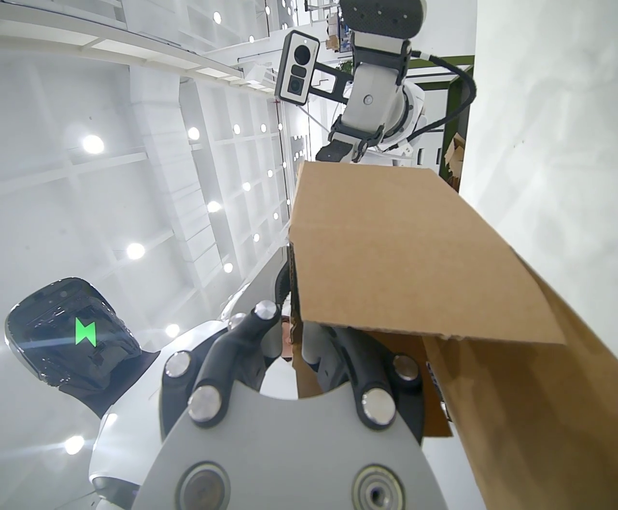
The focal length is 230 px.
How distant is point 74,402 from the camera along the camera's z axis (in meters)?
2.528

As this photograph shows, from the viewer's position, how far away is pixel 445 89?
859mm

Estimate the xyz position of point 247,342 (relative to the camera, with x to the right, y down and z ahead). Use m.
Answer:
(-0.020, 0.033, 0.074)

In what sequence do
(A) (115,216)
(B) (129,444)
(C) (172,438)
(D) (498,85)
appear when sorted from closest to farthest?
(C) (172,438)
(B) (129,444)
(D) (498,85)
(A) (115,216)

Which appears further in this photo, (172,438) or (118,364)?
(118,364)

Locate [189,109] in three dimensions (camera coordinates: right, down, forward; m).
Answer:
(-2.246, -2.457, 4.213)

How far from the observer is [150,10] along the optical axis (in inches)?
124.17

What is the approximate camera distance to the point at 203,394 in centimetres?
5.7

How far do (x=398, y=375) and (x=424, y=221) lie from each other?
5.5 centimetres

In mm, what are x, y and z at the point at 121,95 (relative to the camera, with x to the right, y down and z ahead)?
(-3055, -2337, 3489)

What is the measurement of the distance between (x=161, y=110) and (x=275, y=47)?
215.7 centimetres

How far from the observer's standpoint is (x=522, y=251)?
343 mm

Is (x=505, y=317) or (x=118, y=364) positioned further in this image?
(x=118, y=364)

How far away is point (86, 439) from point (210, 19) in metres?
6.869

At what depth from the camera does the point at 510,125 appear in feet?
1.148

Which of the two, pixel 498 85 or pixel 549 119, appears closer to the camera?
pixel 549 119

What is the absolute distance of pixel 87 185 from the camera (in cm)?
312.5

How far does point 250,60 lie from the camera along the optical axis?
3951mm

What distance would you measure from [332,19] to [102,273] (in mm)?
5100

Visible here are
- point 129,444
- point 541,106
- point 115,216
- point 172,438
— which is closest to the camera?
point 172,438

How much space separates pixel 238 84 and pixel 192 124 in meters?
1.275

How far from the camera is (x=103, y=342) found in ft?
1.262

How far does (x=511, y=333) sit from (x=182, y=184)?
186.93 inches
